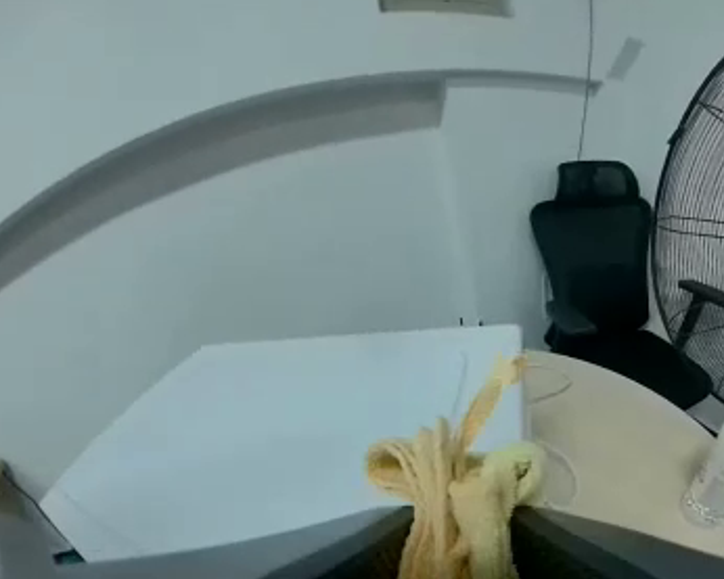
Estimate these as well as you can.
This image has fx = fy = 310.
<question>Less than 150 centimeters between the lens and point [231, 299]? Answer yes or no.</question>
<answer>Yes.</answer>
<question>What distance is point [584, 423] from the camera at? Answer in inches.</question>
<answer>Maybe 16.1 inches.</answer>
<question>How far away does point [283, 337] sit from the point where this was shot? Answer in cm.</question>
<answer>Somewhere near 123.0 centimeters.</answer>
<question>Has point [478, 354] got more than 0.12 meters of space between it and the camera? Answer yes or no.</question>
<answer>Yes.</answer>
